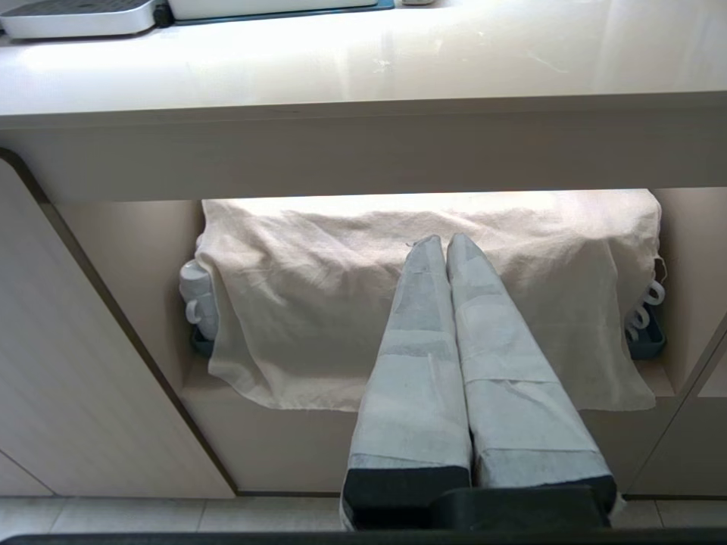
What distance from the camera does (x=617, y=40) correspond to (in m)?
0.509

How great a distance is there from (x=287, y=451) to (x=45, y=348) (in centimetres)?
43.4

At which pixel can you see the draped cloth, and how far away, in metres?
[296,303], 0.792 metres

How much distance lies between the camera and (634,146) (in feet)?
1.473

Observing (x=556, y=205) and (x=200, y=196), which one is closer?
(x=200, y=196)

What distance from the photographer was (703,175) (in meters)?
0.465

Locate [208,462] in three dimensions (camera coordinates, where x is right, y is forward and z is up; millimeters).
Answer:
(-295, 964, -365)

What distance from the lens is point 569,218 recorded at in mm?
723

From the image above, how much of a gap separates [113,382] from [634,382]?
2.681 feet

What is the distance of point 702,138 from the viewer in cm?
43.7

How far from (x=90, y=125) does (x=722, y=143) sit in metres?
0.605

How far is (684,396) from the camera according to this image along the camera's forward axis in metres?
0.722

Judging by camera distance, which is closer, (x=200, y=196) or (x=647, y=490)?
(x=200, y=196)

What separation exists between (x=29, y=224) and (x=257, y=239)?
0.306m

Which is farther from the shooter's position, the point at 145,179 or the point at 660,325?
the point at 660,325

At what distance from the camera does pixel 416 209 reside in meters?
0.782

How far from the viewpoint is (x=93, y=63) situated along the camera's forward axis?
0.594 meters

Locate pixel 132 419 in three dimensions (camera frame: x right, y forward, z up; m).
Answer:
(-0.399, 0.881, -0.256)
